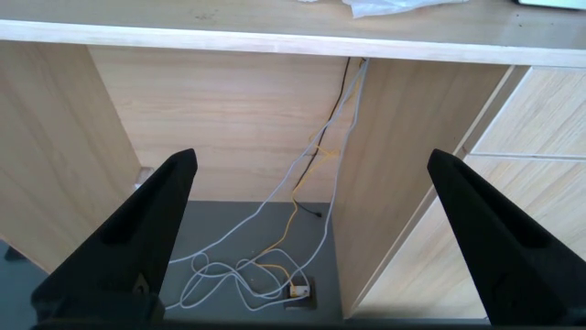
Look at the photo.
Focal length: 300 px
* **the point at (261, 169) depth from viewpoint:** 120.8 cm
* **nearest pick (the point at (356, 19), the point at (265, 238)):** the point at (356, 19)
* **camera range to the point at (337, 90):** 93.9 cm
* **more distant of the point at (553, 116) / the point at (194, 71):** the point at (194, 71)
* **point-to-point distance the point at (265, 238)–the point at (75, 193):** 68.8 cm
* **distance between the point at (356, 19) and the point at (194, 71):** 74.7 cm
